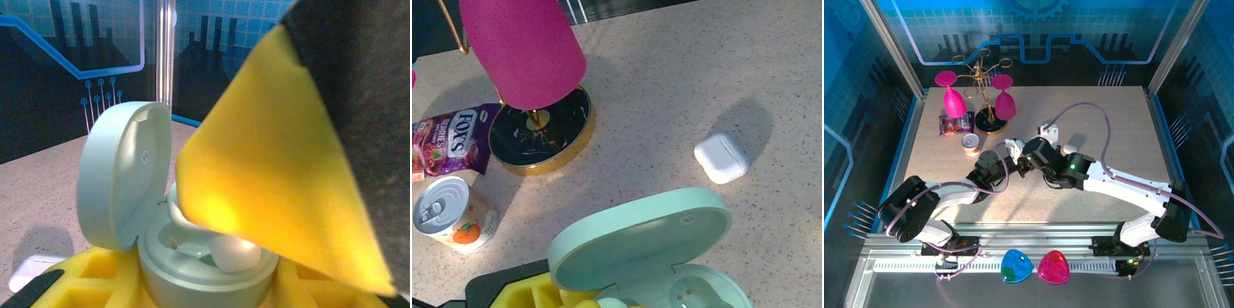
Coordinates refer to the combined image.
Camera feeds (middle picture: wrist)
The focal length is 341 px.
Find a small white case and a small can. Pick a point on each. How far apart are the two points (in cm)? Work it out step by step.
Small white case: at (721, 157), depth ≈ 35.9 cm
Small can: at (452, 214), depth ≈ 37.7 cm
Gap across the image ≈ 30.0 cm
Depth gap = 37.7 − 35.9 = 1.8 cm
Distance = √(gap across the image² + depth gap²) = √(30.0² + 1.8²) = 30.1 cm
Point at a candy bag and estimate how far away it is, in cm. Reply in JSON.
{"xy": [440, 144], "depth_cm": 48.0}
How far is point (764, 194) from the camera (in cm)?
34.9
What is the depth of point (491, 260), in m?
0.406
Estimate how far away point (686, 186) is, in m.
0.379
